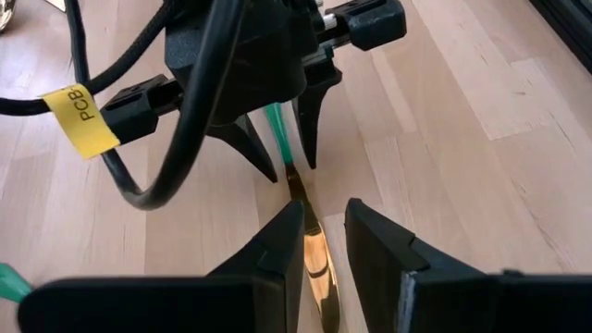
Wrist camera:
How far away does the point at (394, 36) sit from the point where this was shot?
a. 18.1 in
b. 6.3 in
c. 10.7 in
b. 6.3 in
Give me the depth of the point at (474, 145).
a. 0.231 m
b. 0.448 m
a. 0.231 m
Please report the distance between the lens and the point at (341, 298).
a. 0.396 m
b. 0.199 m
b. 0.199 m
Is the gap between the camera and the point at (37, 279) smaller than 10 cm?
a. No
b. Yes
a. No
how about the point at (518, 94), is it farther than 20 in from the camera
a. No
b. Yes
a. No
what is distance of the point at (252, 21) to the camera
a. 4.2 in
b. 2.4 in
a. 4.2 in
